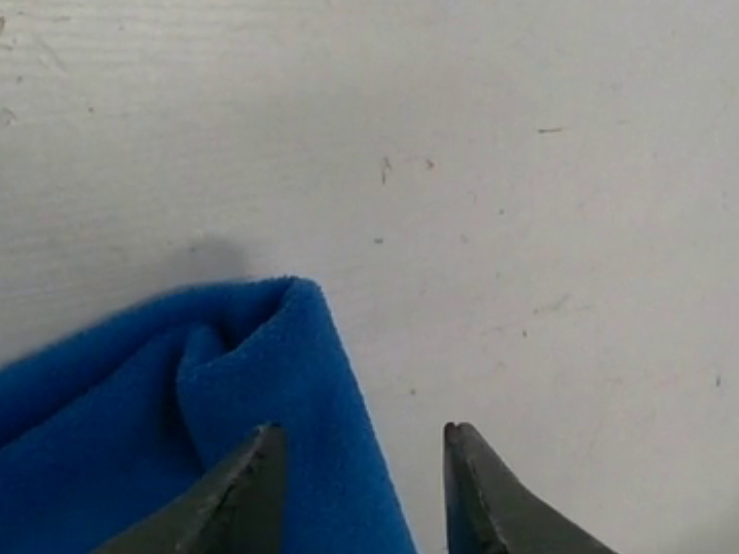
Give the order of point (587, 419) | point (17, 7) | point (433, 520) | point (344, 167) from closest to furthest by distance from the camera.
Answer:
point (17, 7) → point (344, 167) → point (433, 520) → point (587, 419)

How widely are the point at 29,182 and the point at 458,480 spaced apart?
0.397ft

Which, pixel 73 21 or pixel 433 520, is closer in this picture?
pixel 73 21

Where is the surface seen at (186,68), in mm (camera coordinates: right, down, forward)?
(-43, -49, 195)

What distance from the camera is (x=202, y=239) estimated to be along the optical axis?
0.666 feet

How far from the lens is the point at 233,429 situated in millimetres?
193

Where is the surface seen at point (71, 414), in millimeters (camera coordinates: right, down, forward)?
(-68, 32, 185)

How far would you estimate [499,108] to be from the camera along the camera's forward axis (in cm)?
24.4

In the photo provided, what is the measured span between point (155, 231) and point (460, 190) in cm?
9.2

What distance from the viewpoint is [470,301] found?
0.25m

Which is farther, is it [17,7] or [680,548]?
[680,548]

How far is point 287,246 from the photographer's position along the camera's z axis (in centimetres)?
21.5

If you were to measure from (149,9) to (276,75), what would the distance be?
3.4cm

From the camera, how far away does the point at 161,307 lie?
19.9 centimetres

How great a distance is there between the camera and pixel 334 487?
200 millimetres

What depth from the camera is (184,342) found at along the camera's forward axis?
0.20 metres

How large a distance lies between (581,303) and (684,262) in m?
0.06

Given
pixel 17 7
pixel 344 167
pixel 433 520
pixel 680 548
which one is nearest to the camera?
pixel 17 7

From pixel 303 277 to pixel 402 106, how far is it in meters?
0.06

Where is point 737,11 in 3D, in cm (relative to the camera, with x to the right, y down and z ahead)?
(13.7, -9.9, 29.3)

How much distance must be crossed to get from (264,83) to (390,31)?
0.131 feet

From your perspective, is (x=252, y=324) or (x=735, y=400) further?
(x=735, y=400)

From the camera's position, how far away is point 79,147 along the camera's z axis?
0.607 ft
